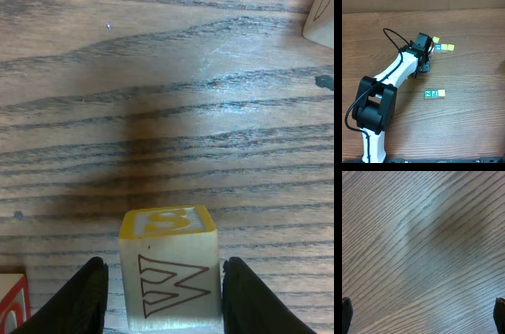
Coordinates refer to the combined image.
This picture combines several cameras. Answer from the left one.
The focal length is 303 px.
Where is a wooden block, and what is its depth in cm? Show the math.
Pixel: (168, 265)
Endpoints: (122, 271), (218, 264)
Apparent size = √((218 − 122)² + (271 − 264)²) = 96 px
Physical size ≈ 2.7 cm
Distance from the camera = focal length × physical size ÷ apparent size = 303 × 2.7 ÷ 96 = 8.5 cm
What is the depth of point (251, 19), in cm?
10.6
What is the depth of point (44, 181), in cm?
11.5
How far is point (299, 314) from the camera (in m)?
0.12
